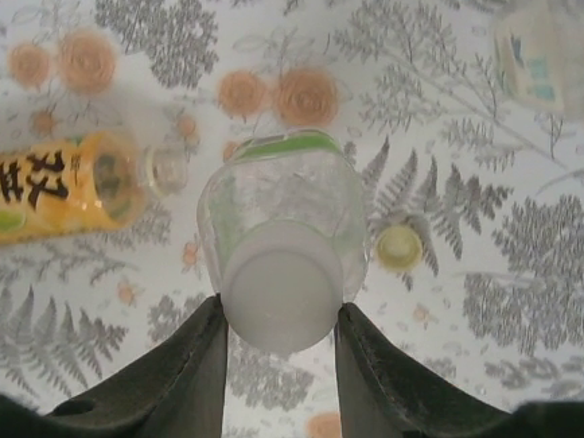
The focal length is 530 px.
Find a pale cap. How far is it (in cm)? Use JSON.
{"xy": [280, 291], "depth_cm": 13.7}
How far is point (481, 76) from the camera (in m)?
0.307
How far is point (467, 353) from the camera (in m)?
0.360
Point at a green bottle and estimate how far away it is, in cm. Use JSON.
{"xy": [284, 183], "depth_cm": 16.7}
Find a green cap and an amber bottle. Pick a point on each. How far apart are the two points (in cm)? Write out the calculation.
Green cap: pixel (398, 245), depth ≈ 34.5 cm
Amber bottle: pixel (4, 197), depth ≈ 31.6 cm
Difference in the image plane ≈ 24.4 cm
Depth difference = 34.5 - 31.6 = 2.9 cm
Straight-line distance = sqrt(difference in the image plane^2 + depth difference^2) = sqrt(24.4^2 + 2.9^2) = 24.6 cm
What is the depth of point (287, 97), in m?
0.330
